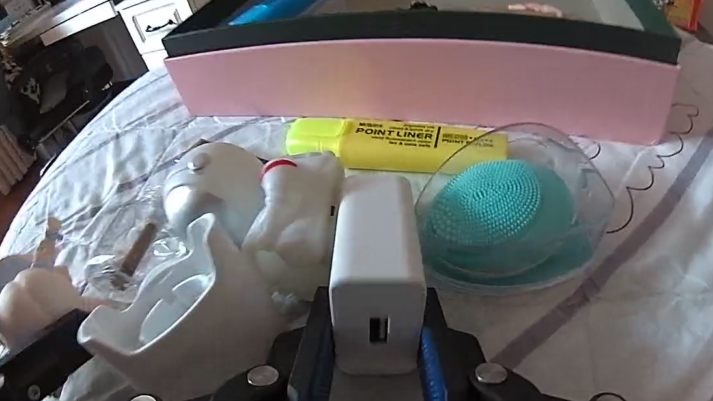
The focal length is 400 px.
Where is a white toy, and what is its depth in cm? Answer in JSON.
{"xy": [288, 241], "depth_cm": 10.9}
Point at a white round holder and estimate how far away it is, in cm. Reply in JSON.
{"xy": [204, 319], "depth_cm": 9.3}
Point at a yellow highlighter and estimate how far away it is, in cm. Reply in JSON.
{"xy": [364, 144], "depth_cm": 17.1}
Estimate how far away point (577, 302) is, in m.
0.12
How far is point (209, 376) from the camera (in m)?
0.10
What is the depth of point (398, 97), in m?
0.19
